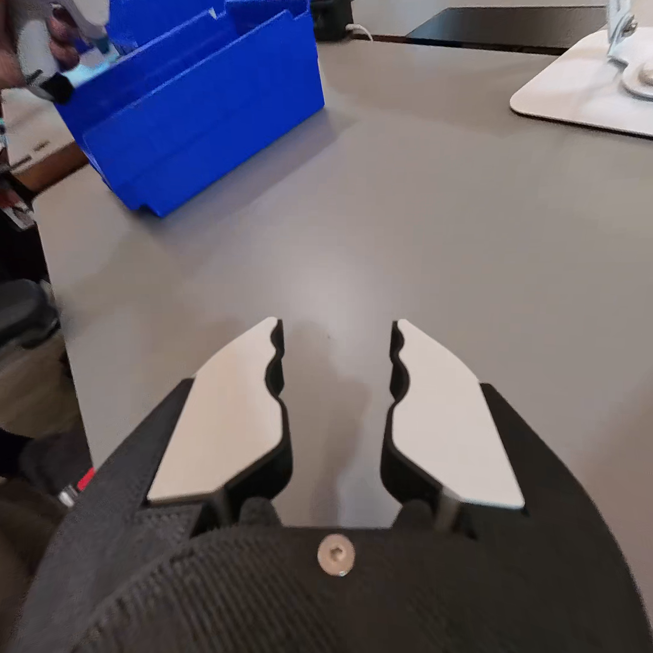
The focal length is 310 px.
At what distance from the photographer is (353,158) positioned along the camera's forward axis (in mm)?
343

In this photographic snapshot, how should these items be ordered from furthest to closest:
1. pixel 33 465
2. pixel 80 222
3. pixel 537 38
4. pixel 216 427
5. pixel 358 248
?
1. pixel 80 222
2. pixel 537 38
3. pixel 33 465
4. pixel 358 248
5. pixel 216 427

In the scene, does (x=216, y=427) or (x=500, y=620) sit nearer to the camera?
(x=500, y=620)

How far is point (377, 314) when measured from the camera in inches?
8.76

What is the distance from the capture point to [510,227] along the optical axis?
231 mm

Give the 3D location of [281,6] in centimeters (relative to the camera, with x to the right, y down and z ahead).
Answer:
(-5.3, -38.1, 39.1)

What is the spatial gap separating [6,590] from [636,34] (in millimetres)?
694

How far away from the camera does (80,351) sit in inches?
11.58

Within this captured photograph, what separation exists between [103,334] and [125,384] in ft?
0.245

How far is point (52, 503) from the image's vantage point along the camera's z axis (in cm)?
27.3

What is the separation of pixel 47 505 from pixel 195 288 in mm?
223

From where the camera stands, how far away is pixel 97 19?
299 millimetres

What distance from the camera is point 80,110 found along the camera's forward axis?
17.33 inches

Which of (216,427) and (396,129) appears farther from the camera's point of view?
(396,129)

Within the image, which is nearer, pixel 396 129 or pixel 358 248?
pixel 358 248

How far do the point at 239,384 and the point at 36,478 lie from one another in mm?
351

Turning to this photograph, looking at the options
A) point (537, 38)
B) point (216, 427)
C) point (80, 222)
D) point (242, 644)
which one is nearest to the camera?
point (242, 644)

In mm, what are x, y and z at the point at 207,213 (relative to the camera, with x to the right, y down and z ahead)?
(-135, -128, 367)

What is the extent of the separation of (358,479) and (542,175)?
10.75 inches

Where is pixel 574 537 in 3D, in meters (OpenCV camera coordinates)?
(0.045, 0.039, 0.054)

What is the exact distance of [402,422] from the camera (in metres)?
0.078

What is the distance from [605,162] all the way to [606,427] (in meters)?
0.215

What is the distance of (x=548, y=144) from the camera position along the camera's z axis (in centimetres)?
26.9
